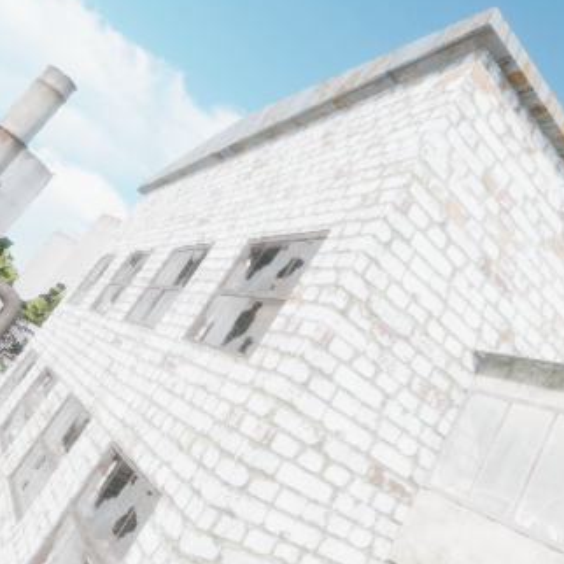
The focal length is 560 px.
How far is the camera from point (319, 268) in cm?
735

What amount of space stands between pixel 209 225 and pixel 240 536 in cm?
819

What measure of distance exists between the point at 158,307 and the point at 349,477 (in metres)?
18.5

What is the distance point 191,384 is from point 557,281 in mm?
5857

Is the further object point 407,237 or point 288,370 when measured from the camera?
point 407,237

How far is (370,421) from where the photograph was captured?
6.82 meters

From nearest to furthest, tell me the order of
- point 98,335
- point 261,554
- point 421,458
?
point 261,554, point 421,458, point 98,335

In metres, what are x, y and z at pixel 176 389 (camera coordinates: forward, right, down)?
(8.61, -1.49, 1.60)

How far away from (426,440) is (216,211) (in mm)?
7995

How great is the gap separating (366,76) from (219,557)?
7882mm

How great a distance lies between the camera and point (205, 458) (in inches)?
260

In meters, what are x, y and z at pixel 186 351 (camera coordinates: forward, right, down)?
(9.28, -1.43, 1.11)

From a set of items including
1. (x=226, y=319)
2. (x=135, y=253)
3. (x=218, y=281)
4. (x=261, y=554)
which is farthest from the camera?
(x=226, y=319)

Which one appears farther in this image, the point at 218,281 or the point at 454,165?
the point at 218,281

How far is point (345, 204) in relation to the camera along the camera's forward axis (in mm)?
7988

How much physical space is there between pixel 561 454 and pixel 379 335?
4.42m

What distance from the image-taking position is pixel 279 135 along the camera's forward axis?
43.7 ft

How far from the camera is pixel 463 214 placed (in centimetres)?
746

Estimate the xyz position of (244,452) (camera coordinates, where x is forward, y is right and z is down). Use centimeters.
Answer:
(610, -37, 184)

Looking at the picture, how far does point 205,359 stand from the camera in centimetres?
844

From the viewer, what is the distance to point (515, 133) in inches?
311

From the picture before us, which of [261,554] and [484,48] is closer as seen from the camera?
[261,554]

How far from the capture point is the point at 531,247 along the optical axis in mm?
8099
